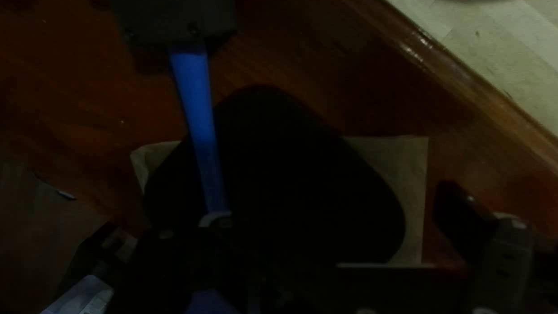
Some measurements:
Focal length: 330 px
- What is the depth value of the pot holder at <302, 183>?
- approximately 22.1 cm
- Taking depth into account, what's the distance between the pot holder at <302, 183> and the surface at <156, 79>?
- approximately 12.0 cm
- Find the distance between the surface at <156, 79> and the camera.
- approximately 22.0 cm
